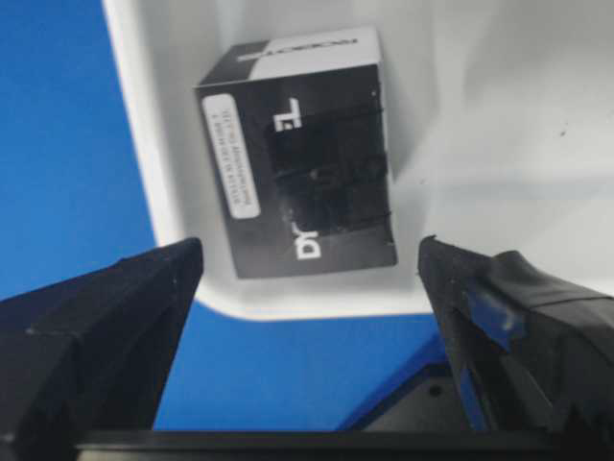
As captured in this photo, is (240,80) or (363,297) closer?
(240,80)

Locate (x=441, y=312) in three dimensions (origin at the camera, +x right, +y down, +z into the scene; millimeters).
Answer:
(33, 17, 147)

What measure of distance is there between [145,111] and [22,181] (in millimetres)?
77

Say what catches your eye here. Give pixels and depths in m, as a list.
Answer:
- box (307, 158): 0.161 m
- white plastic tray (499, 115): 0.211 m

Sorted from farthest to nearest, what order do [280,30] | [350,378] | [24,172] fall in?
1. [350,378]
2. [24,172]
3. [280,30]

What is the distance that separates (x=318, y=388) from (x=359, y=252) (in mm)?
114

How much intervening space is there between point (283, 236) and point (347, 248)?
0.02 metres

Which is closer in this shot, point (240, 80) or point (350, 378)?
point (240, 80)

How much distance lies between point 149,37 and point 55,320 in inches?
4.61

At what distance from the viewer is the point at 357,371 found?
26.4 cm

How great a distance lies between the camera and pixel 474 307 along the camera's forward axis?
0.12 m

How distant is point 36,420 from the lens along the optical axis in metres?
0.08

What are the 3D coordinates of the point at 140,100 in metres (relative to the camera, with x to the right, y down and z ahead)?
(-0.048, -0.041, 0.183)

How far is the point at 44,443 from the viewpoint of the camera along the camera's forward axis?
80mm

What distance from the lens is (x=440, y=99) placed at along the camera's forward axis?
209mm

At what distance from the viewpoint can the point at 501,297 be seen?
11.0cm

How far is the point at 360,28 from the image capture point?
0.20 metres

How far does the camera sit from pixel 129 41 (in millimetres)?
179
